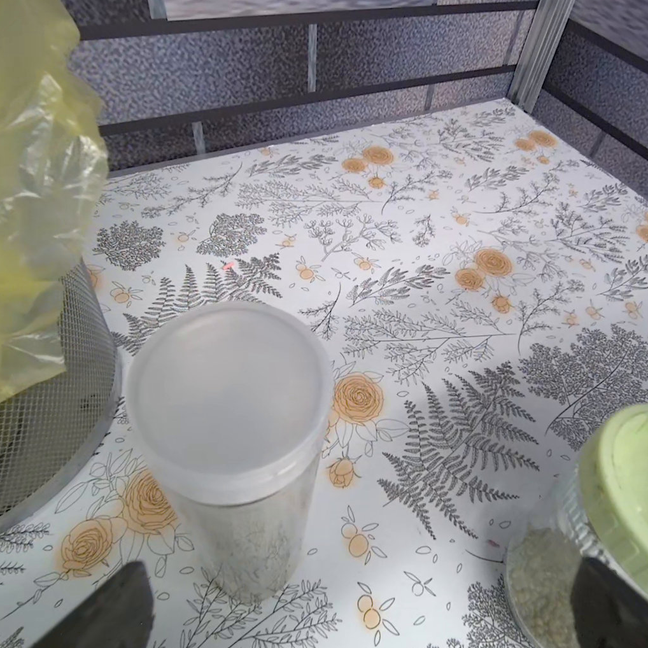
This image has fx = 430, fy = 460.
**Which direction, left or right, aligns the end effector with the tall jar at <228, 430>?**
Left

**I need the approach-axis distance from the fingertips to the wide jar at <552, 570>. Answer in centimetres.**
Roughly 6.9 centimetres

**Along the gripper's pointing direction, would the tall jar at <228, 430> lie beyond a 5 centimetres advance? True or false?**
False

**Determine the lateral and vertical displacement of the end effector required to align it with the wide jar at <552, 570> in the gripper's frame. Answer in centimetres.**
9.1 centimetres right and 9.4 centimetres down

